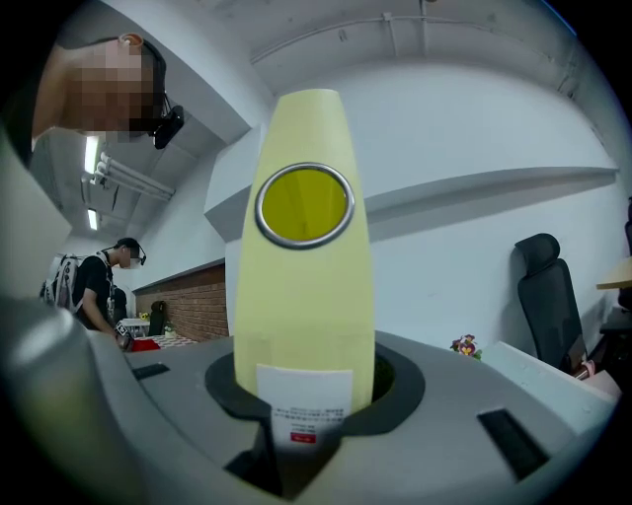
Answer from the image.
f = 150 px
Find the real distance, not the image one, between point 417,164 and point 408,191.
12.4 centimeters
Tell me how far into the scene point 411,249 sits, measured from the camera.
60.6 centimeters
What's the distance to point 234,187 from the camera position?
63.1 centimeters
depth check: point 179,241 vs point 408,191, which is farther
point 179,241
